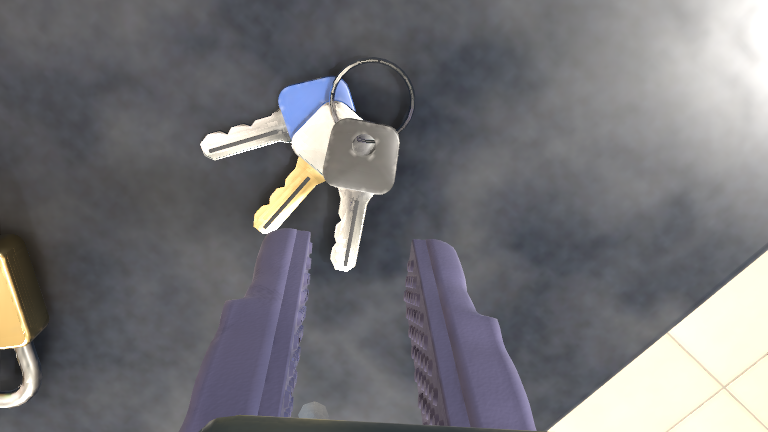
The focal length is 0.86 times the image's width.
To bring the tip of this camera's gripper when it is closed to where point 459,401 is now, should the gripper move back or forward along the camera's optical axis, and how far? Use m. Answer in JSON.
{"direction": "back", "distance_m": 0.063}

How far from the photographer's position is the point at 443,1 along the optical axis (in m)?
0.20

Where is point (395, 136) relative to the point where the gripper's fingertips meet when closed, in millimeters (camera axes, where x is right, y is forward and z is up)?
(10, 37, 37)

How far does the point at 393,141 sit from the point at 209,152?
5.9cm

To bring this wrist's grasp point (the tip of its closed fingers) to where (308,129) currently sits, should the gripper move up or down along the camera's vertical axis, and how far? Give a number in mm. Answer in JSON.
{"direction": "up", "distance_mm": 39}

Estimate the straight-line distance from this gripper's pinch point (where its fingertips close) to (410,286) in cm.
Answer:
1.9

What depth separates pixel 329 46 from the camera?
0.666 feet

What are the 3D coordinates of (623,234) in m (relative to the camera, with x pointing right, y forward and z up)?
(0.080, 0.222, -0.006)

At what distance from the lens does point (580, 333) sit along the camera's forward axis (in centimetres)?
23.5

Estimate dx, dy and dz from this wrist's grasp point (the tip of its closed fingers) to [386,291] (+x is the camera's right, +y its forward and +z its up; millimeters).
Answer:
(7, 61, -14)

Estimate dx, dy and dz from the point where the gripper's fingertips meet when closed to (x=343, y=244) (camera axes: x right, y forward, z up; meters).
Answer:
(-0.007, 0.049, 0.003)

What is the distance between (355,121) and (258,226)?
0.157ft

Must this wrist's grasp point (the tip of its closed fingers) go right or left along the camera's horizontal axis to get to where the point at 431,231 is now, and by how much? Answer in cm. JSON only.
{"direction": "right", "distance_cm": 2.2}

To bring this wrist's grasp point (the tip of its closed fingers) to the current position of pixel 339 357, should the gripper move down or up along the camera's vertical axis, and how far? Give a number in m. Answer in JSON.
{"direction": "down", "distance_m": 0.038}

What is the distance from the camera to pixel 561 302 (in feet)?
0.76

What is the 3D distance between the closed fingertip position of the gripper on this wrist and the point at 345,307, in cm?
6.7

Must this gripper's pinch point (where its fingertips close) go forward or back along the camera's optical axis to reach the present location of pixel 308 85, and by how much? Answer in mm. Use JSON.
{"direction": "forward", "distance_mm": 36}

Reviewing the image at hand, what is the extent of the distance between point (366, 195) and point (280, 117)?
36 millimetres

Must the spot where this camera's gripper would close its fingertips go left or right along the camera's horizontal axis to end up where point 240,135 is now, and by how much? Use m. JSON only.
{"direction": "left", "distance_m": 0.039}

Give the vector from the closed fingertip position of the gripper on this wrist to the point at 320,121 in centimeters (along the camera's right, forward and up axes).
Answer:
(-1.3, 3.8, 4.1)
